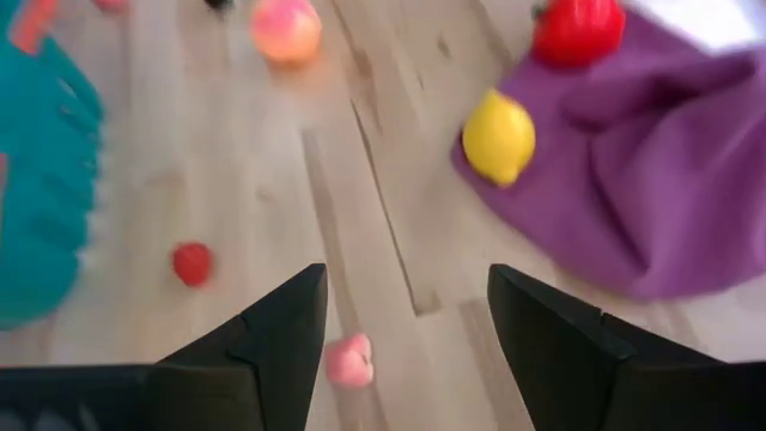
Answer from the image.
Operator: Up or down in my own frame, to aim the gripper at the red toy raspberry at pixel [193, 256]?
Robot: Down.
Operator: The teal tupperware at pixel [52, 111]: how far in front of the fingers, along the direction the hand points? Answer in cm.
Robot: 14.4 cm.
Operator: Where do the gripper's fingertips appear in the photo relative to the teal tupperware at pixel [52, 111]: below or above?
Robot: Below.
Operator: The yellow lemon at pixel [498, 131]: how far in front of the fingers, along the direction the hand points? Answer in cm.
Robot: 14.7 cm.
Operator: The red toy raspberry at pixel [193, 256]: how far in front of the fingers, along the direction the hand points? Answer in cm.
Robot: 11.9 cm.
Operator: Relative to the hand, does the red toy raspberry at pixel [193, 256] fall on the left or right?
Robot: Left.
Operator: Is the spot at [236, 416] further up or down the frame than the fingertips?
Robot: Down.
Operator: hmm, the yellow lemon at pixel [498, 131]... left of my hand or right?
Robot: Right.
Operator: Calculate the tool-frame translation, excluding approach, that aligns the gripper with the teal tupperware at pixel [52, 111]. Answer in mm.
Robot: Left: 210 mm, up: 30 mm.
